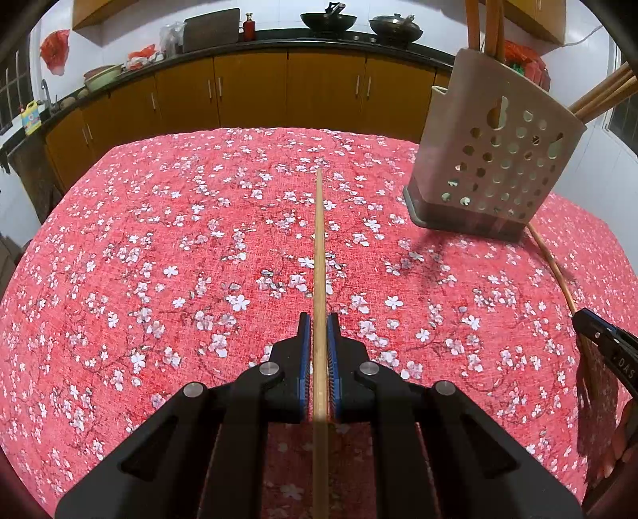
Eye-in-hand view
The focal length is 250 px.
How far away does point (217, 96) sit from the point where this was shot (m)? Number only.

0.999

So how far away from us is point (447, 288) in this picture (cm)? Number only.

14.9

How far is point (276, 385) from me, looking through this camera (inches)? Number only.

2.8

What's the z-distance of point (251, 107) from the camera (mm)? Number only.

1075

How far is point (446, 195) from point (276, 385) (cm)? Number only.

17.1

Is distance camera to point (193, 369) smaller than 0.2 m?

Yes

